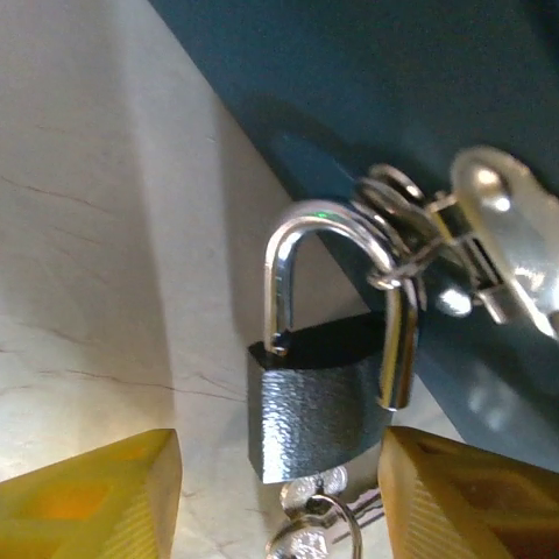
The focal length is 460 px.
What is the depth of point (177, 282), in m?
0.095
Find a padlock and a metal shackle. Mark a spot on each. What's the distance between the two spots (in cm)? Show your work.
Padlock: at (327, 383), depth ≈ 8.1 cm
Metal shackle: at (312, 216), depth ≈ 6.8 cm
Gap in the image plane ≈ 2.8 cm
Depth gap = 8.1 − 6.8 = 1.3 cm
Total distance = √(gap in the image plane² + depth gap²) = √(2.8² + 1.3²) = 3.1 cm
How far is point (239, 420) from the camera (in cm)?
10.2
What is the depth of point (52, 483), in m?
0.071
